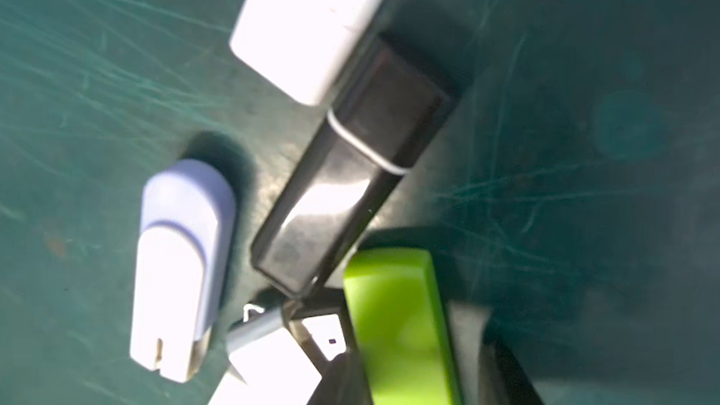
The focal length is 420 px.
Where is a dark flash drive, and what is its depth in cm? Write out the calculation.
Position in the image: (385, 117)
Edge pixels: (306, 148), (384, 200)
Size in pixels = √((384 - 306)² + (200 - 148)²) = 94 px
Actual size ≈ 1.8 cm
Depth = focal length × actual size / size in pixels = 420 × 1.8 / 94 = 8.0 cm
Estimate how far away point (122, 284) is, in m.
0.115
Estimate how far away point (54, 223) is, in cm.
11.2
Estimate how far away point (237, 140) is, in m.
0.092
